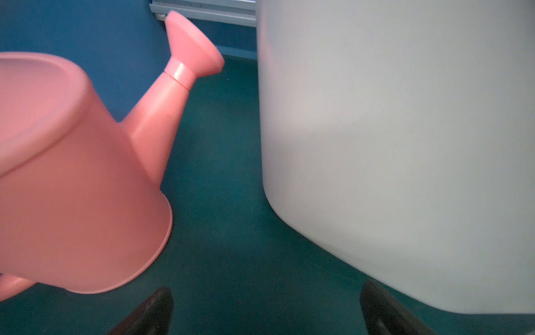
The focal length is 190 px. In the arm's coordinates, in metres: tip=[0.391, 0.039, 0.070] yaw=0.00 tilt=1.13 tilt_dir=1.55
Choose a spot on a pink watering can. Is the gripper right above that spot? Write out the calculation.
Pink watering can: pixel (86, 217)
Going straight down, the gripper lands at: (258, 309)
Offset right in the picture ≈ -0.088 m
Offset up in the picture ≈ 0.028 m
Picture right, in the arm's axes = (cos(yaw), sin(yaw)) = (cos(0.00), sin(0.00)) = (1.000, 0.000)
Picture up, in the arm's axes = (-sin(yaw), cos(yaw)) = (0.000, 1.000)
Move = offset right × picture right + offset up × picture up = -0.088 × (1.000, 0.000) + 0.028 × (0.000, 1.000) = (-0.088, 0.028) m
Goal = tip + move = (0.391, 0.039) + (-0.088, 0.028) = (0.303, 0.067) m
Distance to move = √((-0.088)² + 0.028²) = 0.092 m
Lined up (within 0.02 m)? 0.092 ≥ 0.02, so no
